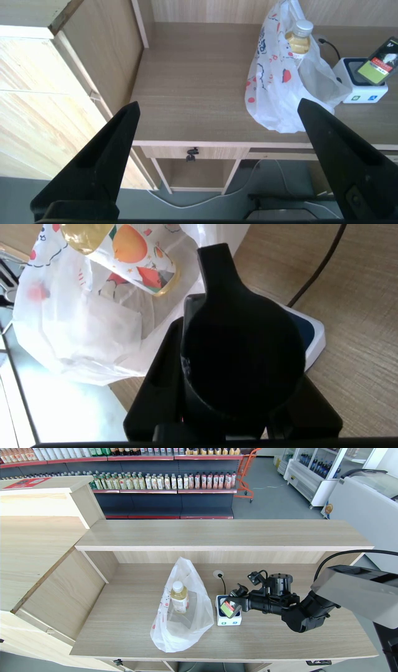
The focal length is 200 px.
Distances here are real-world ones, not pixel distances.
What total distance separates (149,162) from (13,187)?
0.90 meters

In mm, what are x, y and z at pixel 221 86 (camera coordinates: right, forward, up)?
(65, 576, 86)

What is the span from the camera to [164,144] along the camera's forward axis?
0.49 meters

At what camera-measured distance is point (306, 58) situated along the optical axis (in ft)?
1.92

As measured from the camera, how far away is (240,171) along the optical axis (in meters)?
1.18

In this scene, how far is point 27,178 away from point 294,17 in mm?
1427

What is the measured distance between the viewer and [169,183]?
974mm

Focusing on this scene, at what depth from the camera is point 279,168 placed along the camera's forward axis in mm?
1191

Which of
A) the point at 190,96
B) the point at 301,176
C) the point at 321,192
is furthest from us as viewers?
the point at 301,176

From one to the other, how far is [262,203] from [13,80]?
1104 millimetres

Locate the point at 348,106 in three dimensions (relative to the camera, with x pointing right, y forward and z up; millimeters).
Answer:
(400, 549, 32)

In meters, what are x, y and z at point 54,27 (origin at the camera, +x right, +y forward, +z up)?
(-0.206, 0.298, 0.131)

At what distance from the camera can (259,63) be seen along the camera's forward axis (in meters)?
0.52

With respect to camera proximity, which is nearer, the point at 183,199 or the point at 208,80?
the point at 208,80

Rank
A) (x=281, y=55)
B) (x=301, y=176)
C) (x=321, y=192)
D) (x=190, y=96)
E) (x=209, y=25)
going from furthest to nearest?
(x=301, y=176) > (x=321, y=192) > (x=209, y=25) > (x=190, y=96) > (x=281, y=55)

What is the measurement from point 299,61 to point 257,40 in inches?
9.46

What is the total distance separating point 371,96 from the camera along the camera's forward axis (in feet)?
1.74

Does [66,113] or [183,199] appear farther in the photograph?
[183,199]

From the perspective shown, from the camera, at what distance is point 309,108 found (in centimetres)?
11.8

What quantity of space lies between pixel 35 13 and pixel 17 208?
1.23 m

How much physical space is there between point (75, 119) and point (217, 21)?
1.828 ft

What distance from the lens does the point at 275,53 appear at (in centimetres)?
47.7

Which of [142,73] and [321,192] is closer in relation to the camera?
[142,73]
